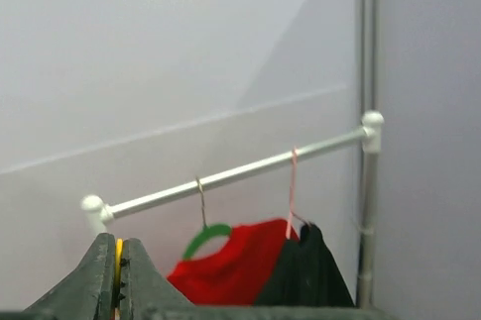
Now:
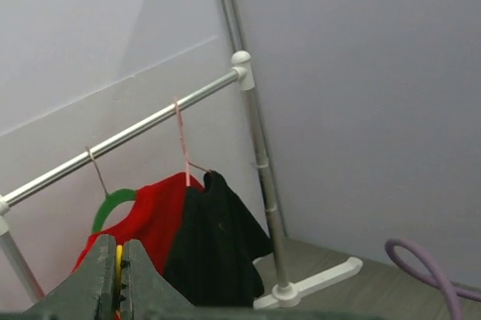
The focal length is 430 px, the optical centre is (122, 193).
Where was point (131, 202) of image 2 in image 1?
[225, 238]
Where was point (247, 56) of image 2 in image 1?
[380, 119]
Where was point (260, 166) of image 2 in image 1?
[364, 231]
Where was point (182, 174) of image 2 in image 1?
[282, 222]
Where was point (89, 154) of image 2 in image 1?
[199, 185]
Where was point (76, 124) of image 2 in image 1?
[187, 147]
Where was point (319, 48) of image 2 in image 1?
[461, 121]
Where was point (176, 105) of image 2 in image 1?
[294, 154]
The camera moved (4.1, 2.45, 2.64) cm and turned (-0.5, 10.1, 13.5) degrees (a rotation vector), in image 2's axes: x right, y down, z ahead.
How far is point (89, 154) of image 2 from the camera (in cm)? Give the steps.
In image 1: (199, 185)
Lens distortion: small
With the camera's turn undone = (199, 185) rotated by (0.5, -10.1, -13.5) degrees = (119, 173)
Disparity in x = 119 - 89 = 30 px
Pixels from centre = 119 - 122 = -3 px
Depth = (focal length * move right - pixels from centre * move ahead) / disparity = (430 * 4.1 - (-3) * 2.64) / 30 = (1763 - (-7.92)) / 30 = 1770.92 / 30 = 59.0 cm
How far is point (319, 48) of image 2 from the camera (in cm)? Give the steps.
In image 1: (461, 121)
Lens distortion: too large to triangulate
Depth: about 87.3 cm
